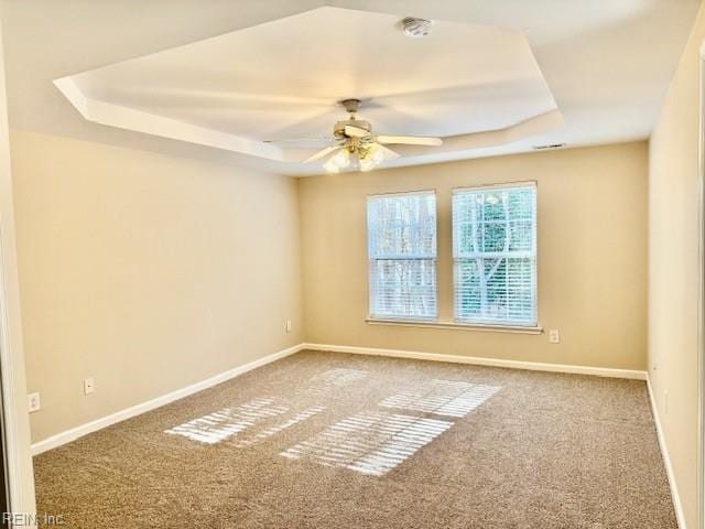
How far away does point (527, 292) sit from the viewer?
5.14 metres

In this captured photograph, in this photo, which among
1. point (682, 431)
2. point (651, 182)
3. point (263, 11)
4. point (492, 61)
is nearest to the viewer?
point (263, 11)

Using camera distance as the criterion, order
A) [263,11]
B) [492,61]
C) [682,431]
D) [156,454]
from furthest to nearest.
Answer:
[156,454] → [492,61] → [682,431] → [263,11]

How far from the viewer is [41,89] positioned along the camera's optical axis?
8.80ft

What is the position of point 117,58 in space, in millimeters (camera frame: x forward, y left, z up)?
(2287, 1102, 962)

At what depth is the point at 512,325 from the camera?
520 cm

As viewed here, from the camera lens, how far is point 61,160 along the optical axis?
11.7ft

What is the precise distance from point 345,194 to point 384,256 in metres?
0.92

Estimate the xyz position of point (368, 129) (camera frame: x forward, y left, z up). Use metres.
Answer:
(3.41, -0.11, 0.94)

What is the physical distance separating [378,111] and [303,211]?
2688mm

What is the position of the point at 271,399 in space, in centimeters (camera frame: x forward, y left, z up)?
(443, 73, -122)

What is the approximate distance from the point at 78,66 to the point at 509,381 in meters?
4.26

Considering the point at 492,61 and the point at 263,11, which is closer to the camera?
the point at 263,11

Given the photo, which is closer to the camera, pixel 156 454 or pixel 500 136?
pixel 156 454

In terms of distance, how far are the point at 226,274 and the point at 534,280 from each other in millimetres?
3227

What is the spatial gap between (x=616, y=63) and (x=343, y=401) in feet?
10.6

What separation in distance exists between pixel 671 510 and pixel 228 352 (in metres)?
3.98

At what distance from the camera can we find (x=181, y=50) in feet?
8.38

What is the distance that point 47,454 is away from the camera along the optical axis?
11.0ft

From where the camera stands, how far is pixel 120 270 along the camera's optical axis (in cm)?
402

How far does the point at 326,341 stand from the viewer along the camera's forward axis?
6348 millimetres

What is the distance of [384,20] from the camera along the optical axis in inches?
88.4

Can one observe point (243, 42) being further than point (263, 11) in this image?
Yes
